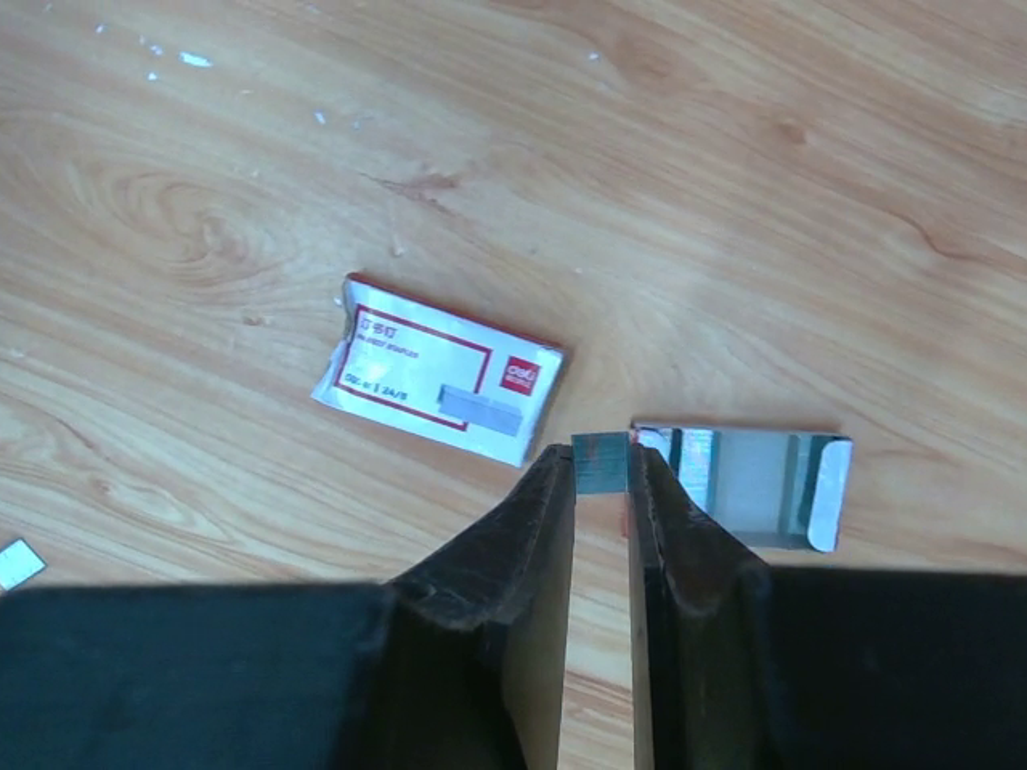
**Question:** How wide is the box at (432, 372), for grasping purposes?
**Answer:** 3.8 centimeters

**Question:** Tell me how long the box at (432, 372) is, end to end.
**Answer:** 6.3 centimeters

